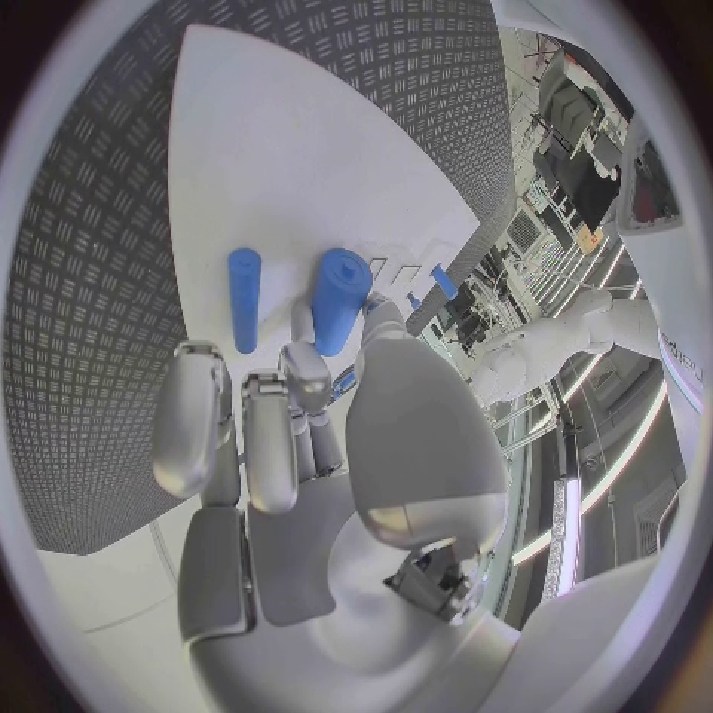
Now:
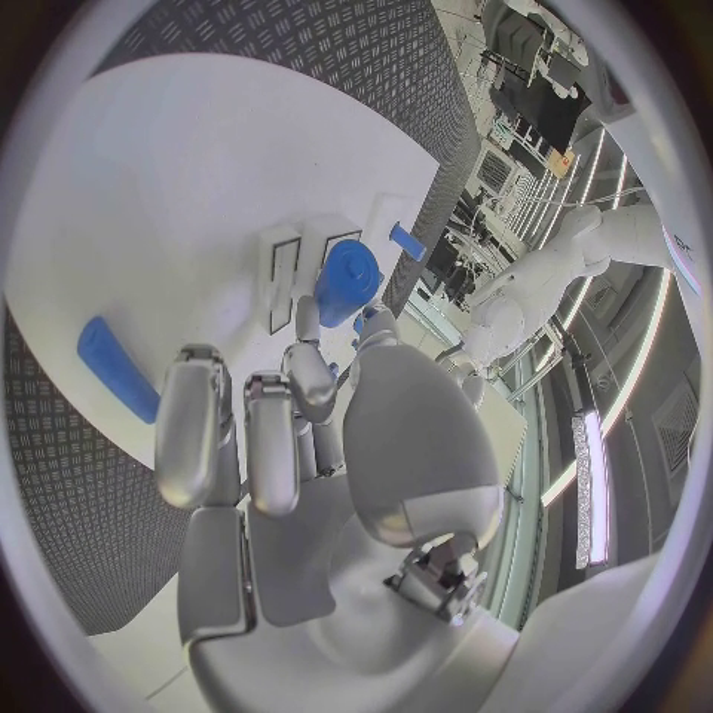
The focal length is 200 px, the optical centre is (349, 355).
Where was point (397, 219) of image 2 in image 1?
[439, 260]
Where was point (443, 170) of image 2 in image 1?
[481, 227]
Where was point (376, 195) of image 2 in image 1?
[432, 239]
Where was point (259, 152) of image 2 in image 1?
[382, 190]
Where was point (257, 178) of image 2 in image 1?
[374, 207]
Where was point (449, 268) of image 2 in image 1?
[464, 311]
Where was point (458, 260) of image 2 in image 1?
[474, 307]
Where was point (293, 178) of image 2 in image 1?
[392, 215]
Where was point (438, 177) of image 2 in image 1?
[476, 232]
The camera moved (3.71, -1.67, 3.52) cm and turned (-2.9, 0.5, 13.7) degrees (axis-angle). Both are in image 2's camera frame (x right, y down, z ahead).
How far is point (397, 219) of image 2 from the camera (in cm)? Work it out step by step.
In image 1: (439, 260)
Lens distortion: too large to triangulate
Estimated depth ≈ 21.2 cm
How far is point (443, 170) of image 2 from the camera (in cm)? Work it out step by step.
In image 1: (481, 227)
Lens distortion: too large to triangulate
Estimated depth ≈ 24.6 cm
